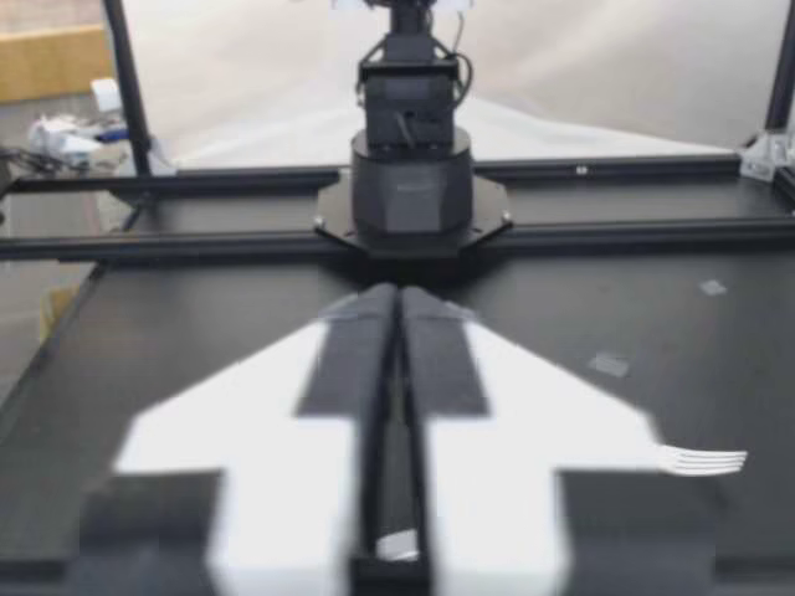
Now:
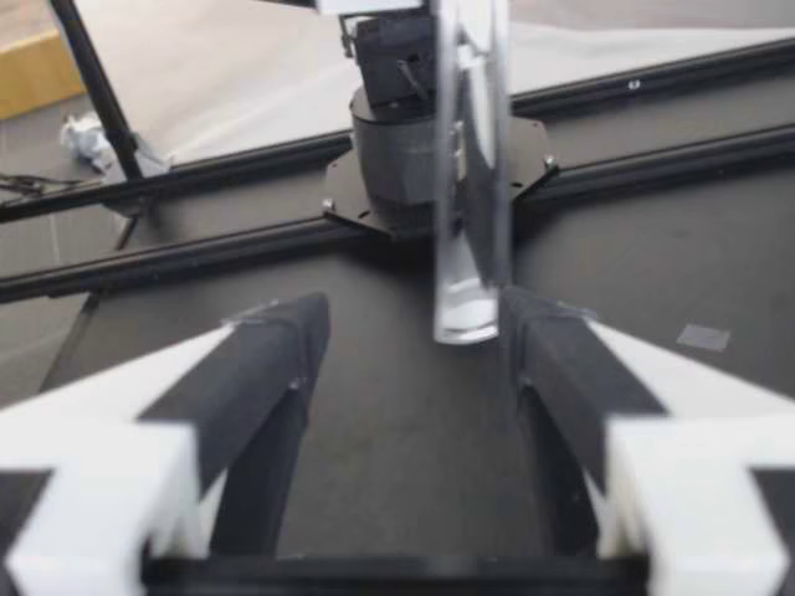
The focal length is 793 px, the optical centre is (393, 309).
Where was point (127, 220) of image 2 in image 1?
[132, 208]
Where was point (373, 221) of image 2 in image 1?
[355, 240]
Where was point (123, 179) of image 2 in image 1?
[133, 173]
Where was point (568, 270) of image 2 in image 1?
[510, 302]
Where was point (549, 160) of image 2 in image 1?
[506, 216]
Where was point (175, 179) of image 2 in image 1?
[181, 181]
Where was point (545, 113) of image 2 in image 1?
[506, 180]
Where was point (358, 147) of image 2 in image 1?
[352, 177]
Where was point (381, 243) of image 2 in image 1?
[358, 261]
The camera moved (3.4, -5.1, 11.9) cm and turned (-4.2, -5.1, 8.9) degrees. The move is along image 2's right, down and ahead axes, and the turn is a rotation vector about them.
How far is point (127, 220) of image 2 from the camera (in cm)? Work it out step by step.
In image 1: (132, 208)
Lens distortion: small
With the camera's turn undone = (132, 208) rotated by (4.2, 5.1, -8.9) degrees = (189, 188)
Parallax in x = 189 - 127 = 62 px
Pixels from centre = 189 - 393 = -204 px
Depth = (focal length * move right - pixels from centre * move ahead) / parallax = (793 * 3.4 - (-204) * 11.9) / 62 = (2696.2 - (-2427.6)) / 62 = 5123.8 / 62 = 82.6 cm
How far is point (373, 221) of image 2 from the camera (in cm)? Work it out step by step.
In image 1: (355, 240)
Lens distortion: small
With the camera's turn undone = (355, 240) rotated by (4.2, 5.1, -8.9) degrees = (411, 183)
Parallax in x = 411 - 373 = 38 px
Pixels from centre = 411 - 393 = 18 px
Depth = (focal length * move right - pixels from centre * move ahead) / parallax = (793 * 3.4 - 18 * 11.9) / 38 = (2696.2 - 214.2) / 38 = 2482 / 38 = 65.3 cm
